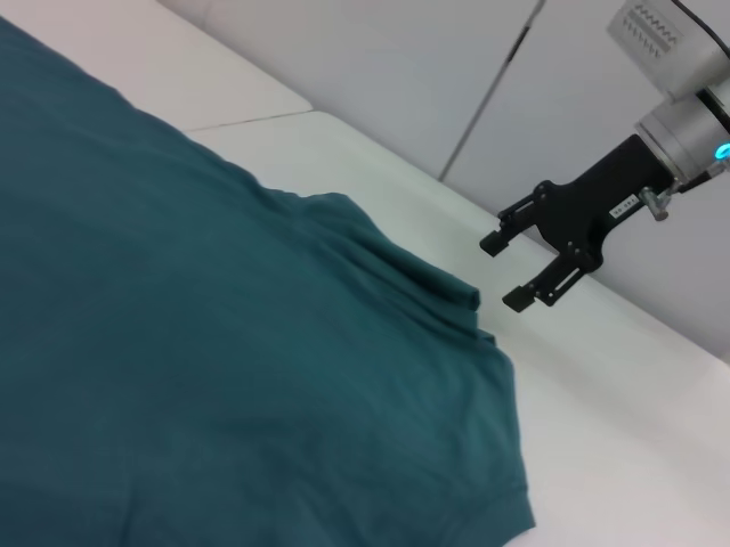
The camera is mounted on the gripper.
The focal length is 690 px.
What distance is there between the spot at [371, 449] and the spot at [461, 54] in inches?
20.8 in
what depth is the spot at [461, 54] at
In inches, please.
30.5 in
how far away is the spot at [371, 449] from the camera in this shot
In inches, please.
15.2 in
Along the viewing direction, how far away is the spot at [460, 491] in inches?
15.4 in
Next, the distance between the spot at [491, 366] and the spot at [228, 163]. In inches, please.
11.0 in
What's the depth to the spot at [330, 113] in inches?
34.3 in
